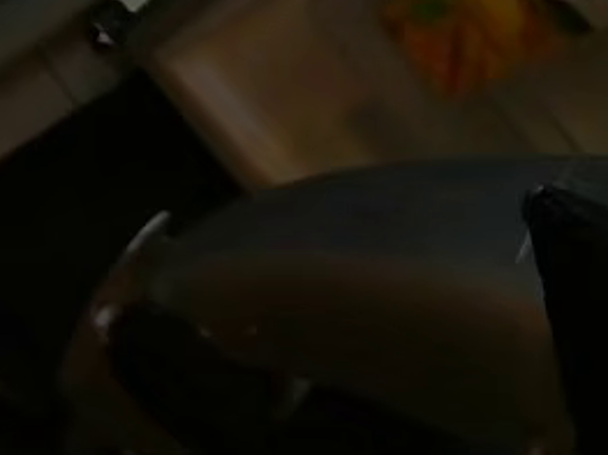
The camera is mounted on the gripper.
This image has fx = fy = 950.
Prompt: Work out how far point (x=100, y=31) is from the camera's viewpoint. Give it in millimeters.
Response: 694 millimeters

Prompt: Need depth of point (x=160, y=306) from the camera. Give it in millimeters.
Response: 386 millimeters

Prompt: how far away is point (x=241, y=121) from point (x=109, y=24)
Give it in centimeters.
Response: 12.7 centimeters

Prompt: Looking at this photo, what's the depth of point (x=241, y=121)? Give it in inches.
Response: 26.6 inches

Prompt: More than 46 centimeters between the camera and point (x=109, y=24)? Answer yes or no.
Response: yes

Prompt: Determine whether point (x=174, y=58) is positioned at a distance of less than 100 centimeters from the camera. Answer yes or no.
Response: yes

